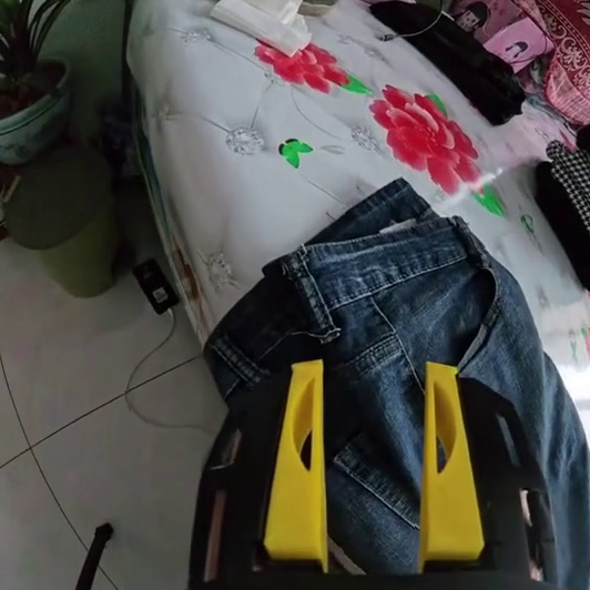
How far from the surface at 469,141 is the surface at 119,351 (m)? Approx. 1.134m
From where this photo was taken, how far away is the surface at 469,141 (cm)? Approx. 48.2cm
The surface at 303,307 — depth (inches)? Approx. 8.3in
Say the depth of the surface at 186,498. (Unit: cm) Approx. 85.2cm
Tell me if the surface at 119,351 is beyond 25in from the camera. Yes
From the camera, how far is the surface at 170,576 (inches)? Approx. 28.3in
